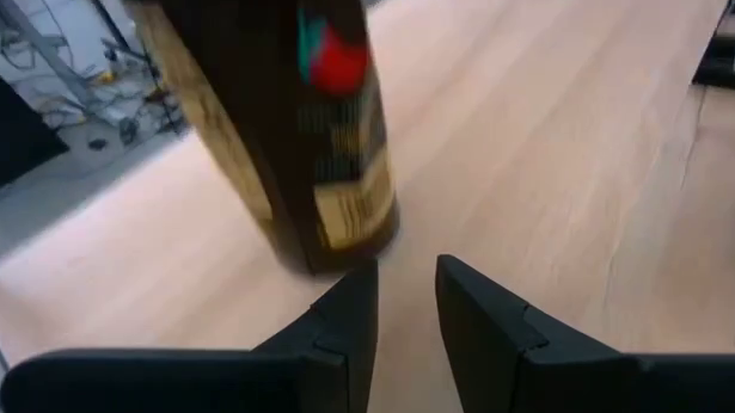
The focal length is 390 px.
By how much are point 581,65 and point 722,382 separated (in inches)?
7.59

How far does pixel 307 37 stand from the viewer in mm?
71

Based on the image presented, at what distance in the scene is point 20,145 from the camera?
1.80 meters

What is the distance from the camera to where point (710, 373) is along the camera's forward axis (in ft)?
0.11

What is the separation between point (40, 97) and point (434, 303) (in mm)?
2666

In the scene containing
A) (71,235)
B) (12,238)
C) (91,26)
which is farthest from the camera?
(91,26)

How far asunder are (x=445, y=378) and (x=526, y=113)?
0.399 feet

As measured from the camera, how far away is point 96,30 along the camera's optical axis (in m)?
2.59

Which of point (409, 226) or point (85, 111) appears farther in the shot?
point (85, 111)

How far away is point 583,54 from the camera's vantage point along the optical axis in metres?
0.19

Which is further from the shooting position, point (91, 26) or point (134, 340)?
point (91, 26)

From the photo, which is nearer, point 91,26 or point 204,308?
point 204,308

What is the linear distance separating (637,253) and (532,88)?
0.578ft

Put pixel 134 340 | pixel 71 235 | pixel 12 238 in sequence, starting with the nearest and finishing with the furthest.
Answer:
1. pixel 134 340
2. pixel 71 235
3. pixel 12 238

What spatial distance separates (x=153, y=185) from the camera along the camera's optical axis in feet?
0.59

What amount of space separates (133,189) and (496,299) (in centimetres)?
17.0

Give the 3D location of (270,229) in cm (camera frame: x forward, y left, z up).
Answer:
(11.3, 2.8, -0.7)

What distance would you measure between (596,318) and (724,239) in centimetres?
12.0

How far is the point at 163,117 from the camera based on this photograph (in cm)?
198.8

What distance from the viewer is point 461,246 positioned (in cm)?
12.8

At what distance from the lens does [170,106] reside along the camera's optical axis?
205.2 cm

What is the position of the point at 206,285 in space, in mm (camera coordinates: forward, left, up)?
(135, 56, -28)

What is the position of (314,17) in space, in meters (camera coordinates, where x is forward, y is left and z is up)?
(0.069, 0.009, 0.034)
